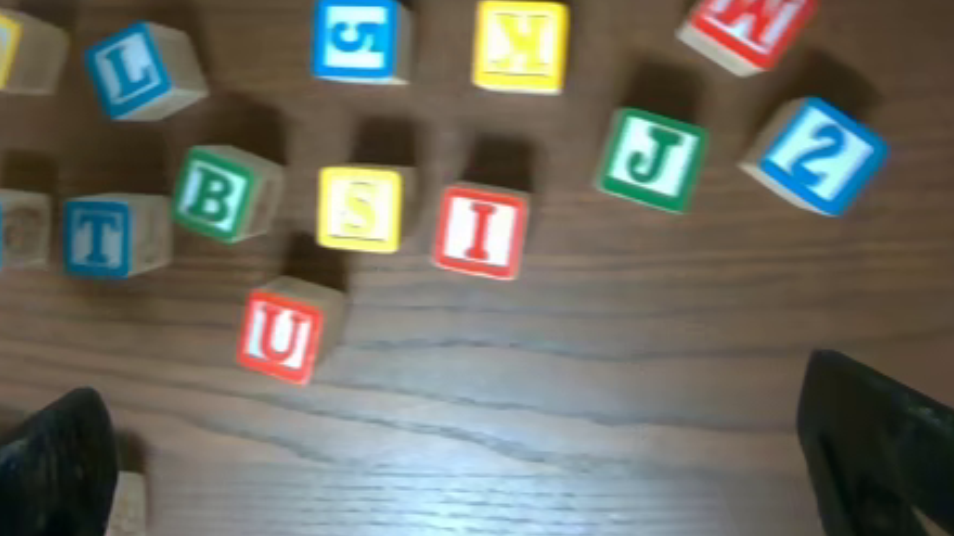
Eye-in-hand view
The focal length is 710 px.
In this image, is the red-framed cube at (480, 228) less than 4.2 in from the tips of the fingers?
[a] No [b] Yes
a
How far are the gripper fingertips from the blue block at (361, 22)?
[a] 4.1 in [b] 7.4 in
b
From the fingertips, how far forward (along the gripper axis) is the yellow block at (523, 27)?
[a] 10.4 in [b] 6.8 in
b
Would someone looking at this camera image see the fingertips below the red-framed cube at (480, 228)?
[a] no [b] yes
b
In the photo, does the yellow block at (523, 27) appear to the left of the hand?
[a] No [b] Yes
a
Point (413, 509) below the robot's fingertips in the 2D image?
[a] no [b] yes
b
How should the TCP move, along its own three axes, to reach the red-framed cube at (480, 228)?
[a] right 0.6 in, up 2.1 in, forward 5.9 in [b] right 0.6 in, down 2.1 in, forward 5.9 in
b
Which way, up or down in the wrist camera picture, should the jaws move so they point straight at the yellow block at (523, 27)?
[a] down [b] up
b
